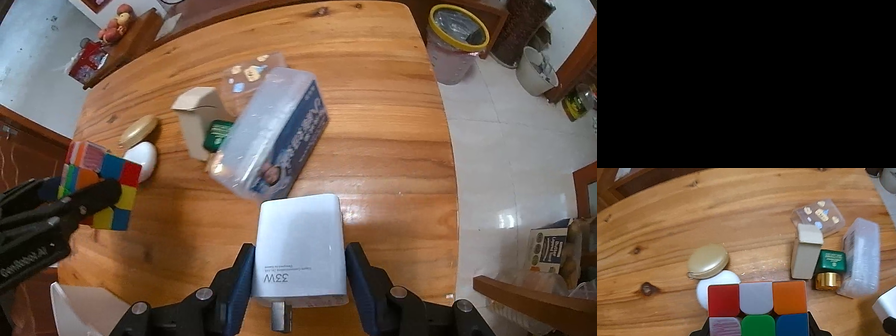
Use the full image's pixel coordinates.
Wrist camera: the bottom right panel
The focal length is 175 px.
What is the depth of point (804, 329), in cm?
7.9
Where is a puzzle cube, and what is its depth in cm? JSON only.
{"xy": [758, 328], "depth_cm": 7.9}
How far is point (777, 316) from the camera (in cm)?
8.1
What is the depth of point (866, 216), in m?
0.239
